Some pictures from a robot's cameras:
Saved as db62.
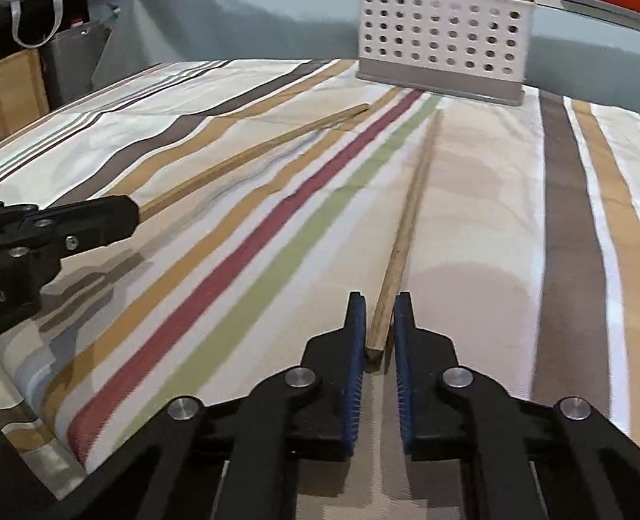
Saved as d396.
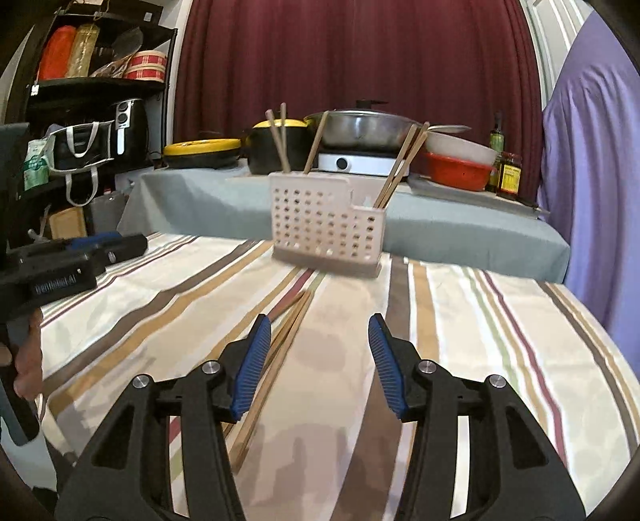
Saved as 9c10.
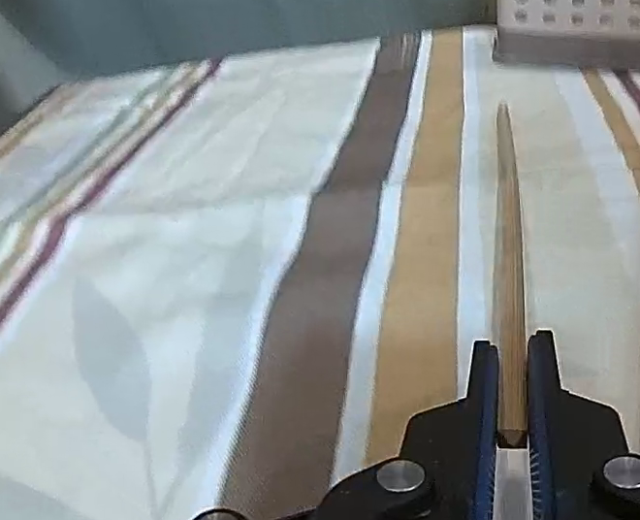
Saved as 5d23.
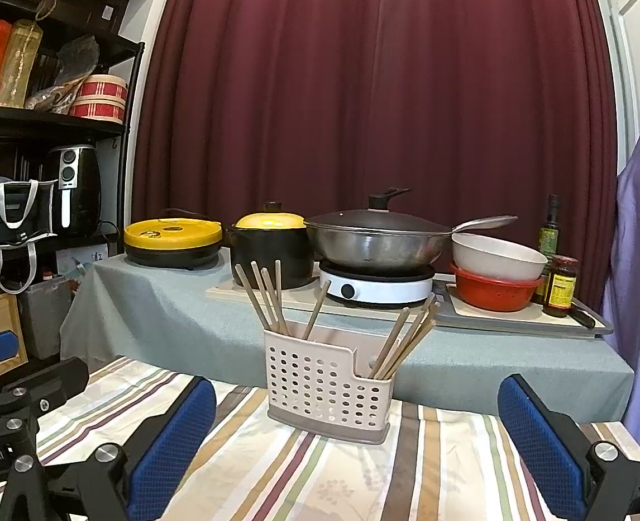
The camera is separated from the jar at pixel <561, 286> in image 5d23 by 60.3 cm.
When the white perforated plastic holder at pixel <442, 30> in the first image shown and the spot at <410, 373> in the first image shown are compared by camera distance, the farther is the white perforated plastic holder at pixel <442, 30> in the first image shown.
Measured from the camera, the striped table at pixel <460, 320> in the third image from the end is 27.0 cm away.
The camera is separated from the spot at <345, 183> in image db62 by 20.9 cm.
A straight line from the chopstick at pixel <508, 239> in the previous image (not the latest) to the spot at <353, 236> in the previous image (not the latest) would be 6.0 cm long.
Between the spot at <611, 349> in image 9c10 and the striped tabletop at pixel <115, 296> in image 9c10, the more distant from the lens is the striped tabletop at pixel <115, 296> in image 9c10.
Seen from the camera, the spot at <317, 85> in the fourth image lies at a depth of 108.4 cm.
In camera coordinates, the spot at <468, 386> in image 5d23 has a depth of 54.1 cm.
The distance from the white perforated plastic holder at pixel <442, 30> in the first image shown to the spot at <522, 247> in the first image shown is 25.9 cm.
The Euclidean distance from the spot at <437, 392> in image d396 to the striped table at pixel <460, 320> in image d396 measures 25.3 cm.
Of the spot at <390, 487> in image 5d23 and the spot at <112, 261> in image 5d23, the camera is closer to the spot at <390, 487> in image 5d23.
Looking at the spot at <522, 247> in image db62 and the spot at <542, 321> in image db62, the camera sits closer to the spot at <542, 321> in image db62.
